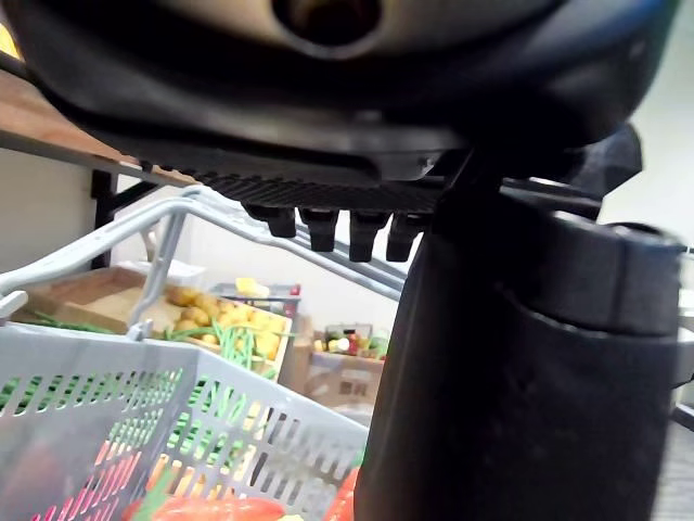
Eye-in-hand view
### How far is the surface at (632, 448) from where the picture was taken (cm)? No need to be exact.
5

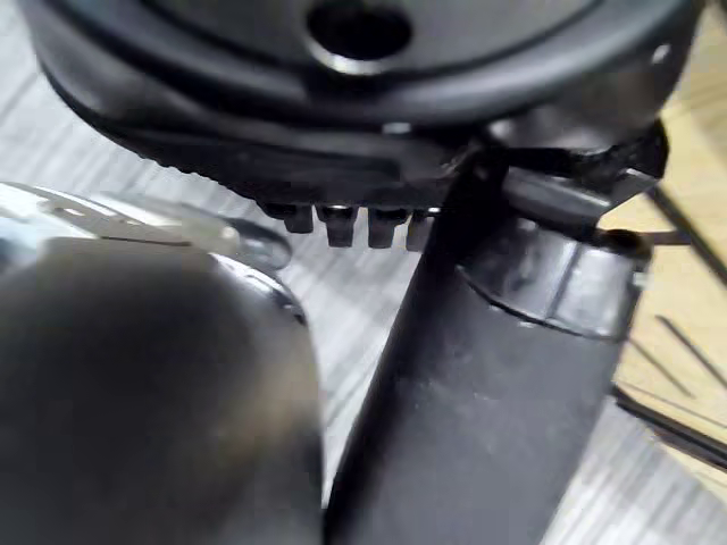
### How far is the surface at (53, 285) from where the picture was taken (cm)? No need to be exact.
10

